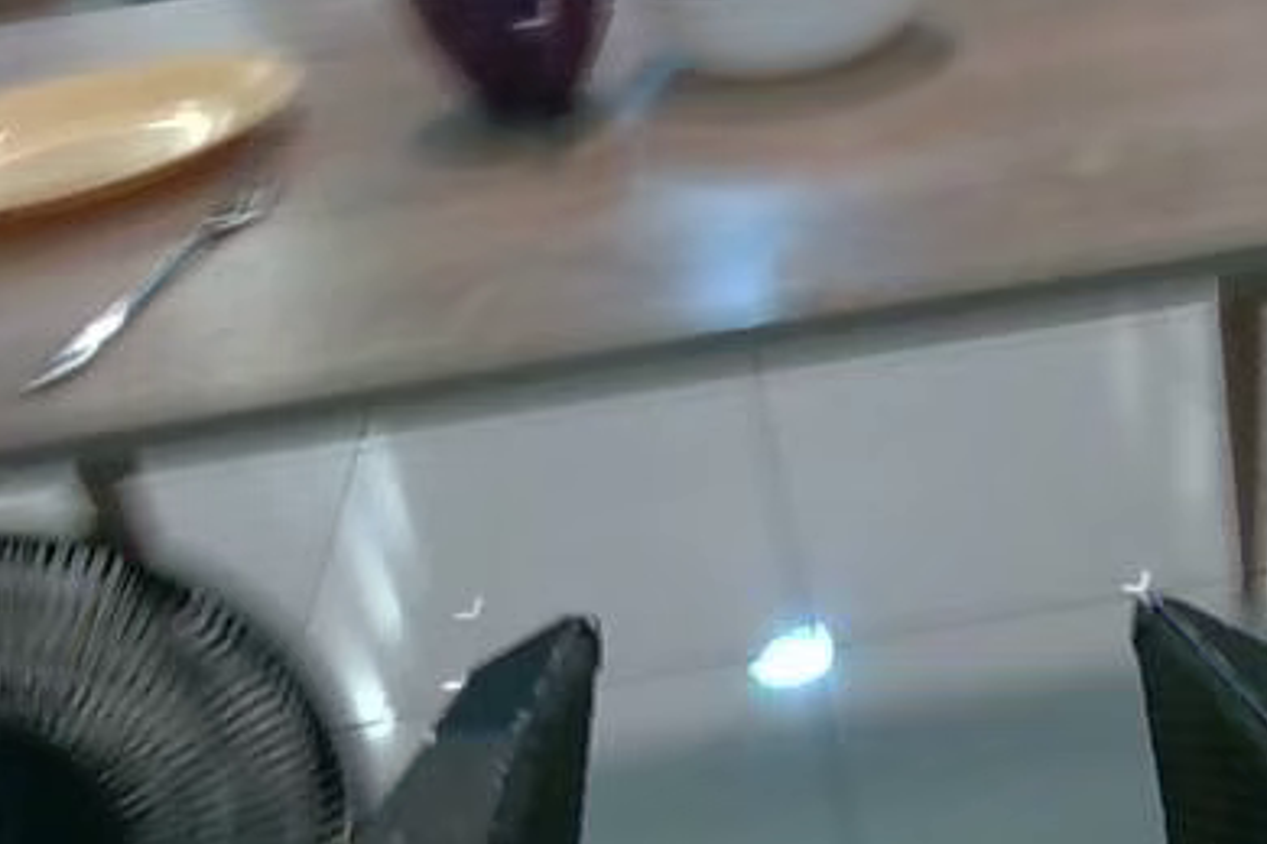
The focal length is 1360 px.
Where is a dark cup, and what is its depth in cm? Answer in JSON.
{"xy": [511, 11], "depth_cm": 53.6}
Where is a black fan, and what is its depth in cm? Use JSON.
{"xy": [27, 806], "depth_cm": 65.2}
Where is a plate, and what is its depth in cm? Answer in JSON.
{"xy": [21, 150], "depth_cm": 64.1}
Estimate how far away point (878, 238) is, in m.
0.43
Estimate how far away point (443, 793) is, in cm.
8.2
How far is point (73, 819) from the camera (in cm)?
65.9
